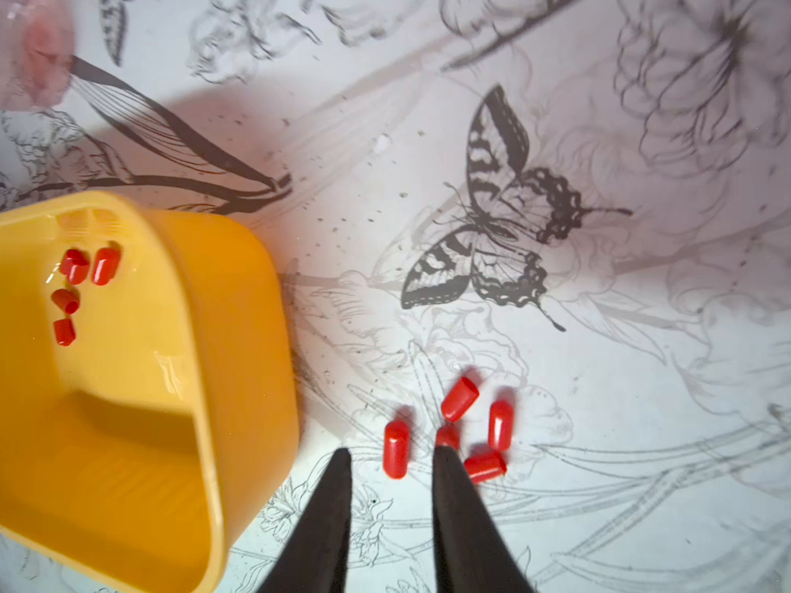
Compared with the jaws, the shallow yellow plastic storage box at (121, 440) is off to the left.
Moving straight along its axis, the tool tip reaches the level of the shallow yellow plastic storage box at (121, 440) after 119 millimeters.
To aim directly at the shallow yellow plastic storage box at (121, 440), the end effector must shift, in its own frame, down.
